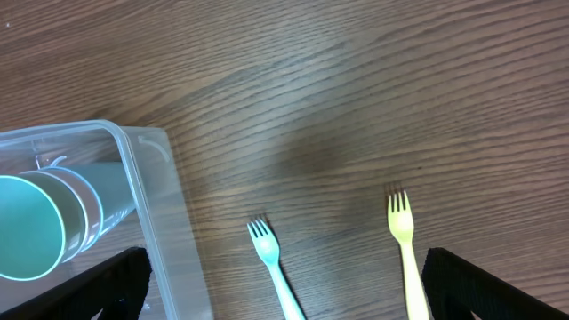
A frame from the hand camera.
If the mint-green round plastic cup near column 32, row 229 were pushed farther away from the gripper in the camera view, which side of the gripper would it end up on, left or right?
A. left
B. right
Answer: A
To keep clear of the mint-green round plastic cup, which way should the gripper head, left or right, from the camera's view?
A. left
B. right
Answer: B
